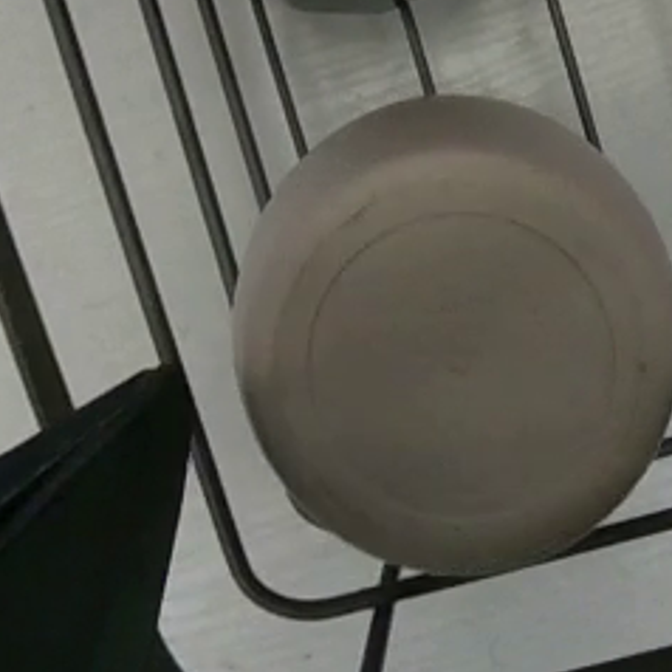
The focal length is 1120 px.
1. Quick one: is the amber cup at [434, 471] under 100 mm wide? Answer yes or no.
Not visible.
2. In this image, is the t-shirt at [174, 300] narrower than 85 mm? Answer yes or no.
Not in view.
